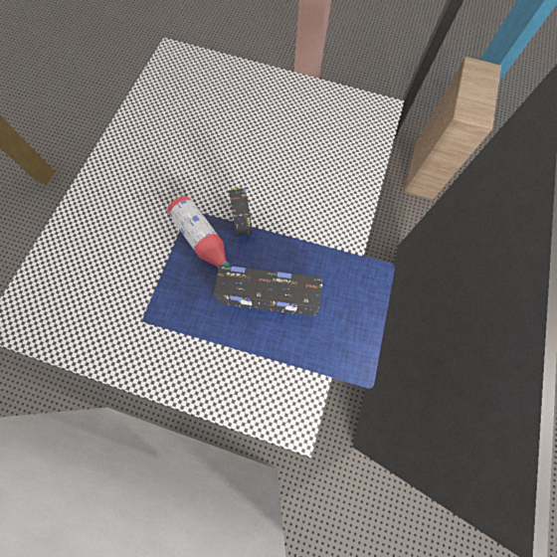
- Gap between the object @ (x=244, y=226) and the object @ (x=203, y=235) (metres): 0.04
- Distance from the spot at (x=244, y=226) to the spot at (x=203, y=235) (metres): 0.10
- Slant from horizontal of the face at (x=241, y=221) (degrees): 90
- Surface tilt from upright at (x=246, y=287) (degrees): 90
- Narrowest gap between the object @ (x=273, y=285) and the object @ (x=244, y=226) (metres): 0.12
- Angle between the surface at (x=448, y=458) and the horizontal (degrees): 90
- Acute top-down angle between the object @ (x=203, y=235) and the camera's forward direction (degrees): 41
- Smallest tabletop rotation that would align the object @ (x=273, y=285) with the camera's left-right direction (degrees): 7
